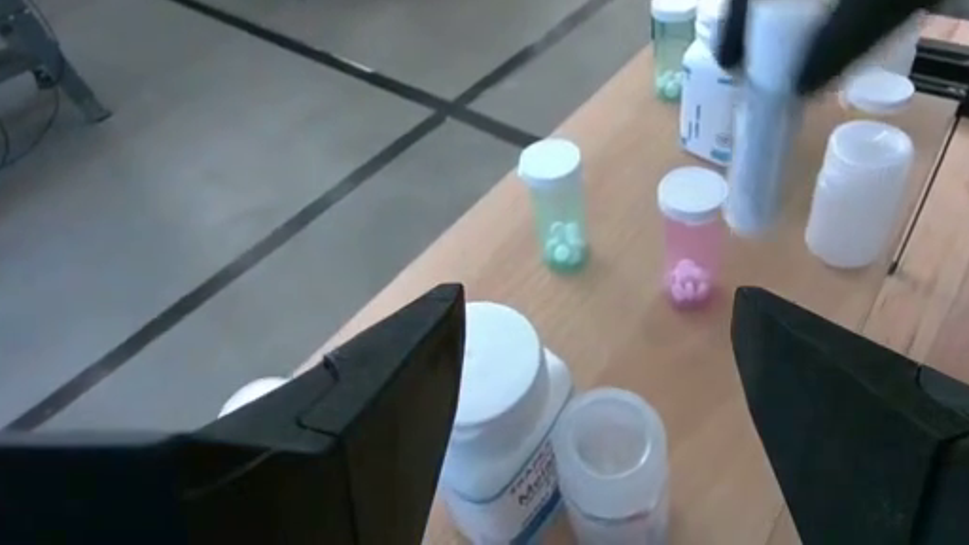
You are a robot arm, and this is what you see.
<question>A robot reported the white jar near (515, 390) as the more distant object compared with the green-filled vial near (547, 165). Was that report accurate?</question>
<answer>no</answer>
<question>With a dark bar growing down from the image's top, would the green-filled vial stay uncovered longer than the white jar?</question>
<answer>no</answer>
